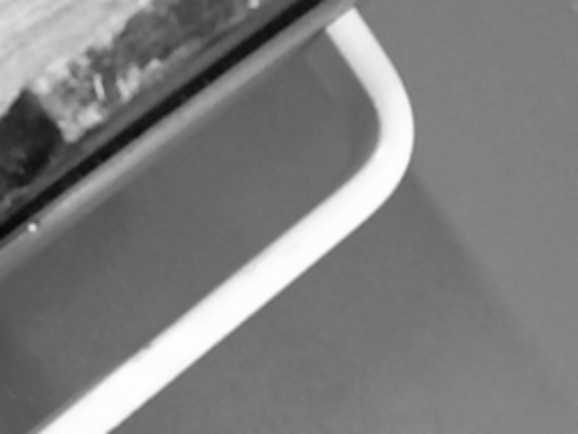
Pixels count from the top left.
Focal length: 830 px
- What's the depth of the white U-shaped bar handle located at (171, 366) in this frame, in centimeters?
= 13
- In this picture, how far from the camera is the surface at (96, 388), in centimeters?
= 13
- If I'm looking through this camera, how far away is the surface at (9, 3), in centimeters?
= 10
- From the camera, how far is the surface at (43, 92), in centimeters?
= 10
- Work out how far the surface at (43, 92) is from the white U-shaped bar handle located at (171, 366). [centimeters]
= 5
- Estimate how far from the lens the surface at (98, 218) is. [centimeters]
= 28
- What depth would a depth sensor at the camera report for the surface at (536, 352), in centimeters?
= 31
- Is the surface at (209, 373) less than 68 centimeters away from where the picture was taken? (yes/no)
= Yes.
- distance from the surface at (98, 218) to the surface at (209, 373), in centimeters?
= 6
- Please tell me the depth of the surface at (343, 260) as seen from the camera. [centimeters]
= 30
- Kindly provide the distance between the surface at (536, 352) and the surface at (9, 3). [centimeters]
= 26
